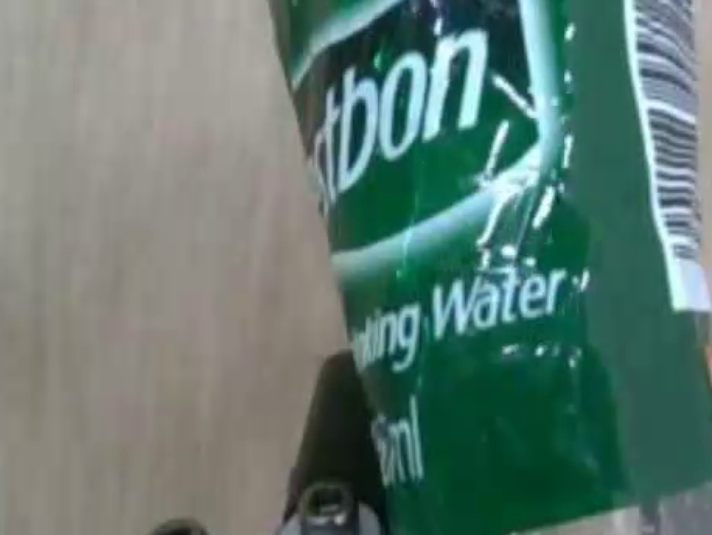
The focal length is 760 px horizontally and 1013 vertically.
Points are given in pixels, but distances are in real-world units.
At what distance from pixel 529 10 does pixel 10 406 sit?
0.132 meters

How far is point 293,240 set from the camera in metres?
0.196

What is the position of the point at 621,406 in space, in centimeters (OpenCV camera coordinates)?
(3.1, 1.2, 8.4)

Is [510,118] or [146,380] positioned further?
[146,380]

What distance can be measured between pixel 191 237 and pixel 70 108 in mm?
37

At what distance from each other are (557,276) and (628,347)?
11mm

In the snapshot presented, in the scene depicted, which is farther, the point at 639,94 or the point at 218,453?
the point at 218,453

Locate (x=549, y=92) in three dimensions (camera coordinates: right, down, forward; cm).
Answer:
(2.2, -1.5, 8.6)

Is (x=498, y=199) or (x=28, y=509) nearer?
(x=498, y=199)

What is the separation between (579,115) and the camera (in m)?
0.086

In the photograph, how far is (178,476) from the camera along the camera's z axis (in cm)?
17.2

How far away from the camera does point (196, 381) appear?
0.179 meters

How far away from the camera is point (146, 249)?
18.6cm

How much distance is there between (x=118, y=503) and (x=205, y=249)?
0.049 meters

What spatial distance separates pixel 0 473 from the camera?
0.164m

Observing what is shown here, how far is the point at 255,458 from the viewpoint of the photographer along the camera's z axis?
0.177 m

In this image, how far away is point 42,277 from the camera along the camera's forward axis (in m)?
0.179

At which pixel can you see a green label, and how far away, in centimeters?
(499, 182), 8.6 centimeters
